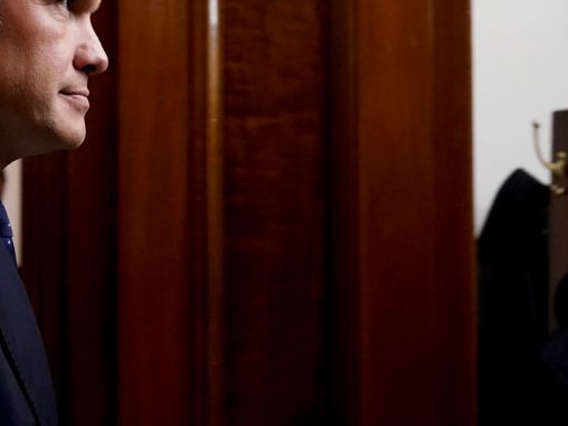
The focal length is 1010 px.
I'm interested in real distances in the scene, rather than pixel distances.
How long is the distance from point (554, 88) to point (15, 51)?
1.31m

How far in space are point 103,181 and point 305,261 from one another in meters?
0.33

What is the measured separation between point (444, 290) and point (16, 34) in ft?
2.38

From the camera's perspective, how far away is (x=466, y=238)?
4.96 feet

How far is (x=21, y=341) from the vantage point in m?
1.05

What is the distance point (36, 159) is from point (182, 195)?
0.26 meters

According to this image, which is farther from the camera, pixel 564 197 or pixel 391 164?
pixel 564 197

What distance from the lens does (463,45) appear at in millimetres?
1520

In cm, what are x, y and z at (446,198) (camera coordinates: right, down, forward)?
(24, -2, 150)

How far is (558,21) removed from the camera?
2127 millimetres

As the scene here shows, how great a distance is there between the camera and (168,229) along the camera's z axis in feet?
4.88

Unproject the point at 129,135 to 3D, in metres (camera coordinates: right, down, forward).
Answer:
(-0.23, -0.11, 1.49)

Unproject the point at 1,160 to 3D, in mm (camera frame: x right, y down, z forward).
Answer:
(-336, -63, 1183)

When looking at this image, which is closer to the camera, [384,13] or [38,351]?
[38,351]

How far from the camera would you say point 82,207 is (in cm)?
154

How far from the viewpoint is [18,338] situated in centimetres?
104

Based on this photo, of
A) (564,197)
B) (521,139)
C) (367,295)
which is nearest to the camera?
(367,295)

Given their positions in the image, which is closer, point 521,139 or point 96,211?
point 96,211

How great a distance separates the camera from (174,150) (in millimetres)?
1491

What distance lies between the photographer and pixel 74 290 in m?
1.53

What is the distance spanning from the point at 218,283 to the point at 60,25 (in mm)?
475

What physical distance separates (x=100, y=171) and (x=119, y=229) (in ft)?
0.35

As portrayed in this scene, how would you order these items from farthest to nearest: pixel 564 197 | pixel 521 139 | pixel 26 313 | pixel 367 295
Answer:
1. pixel 521 139
2. pixel 564 197
3. pixel 367 295
4. pixel 26 313
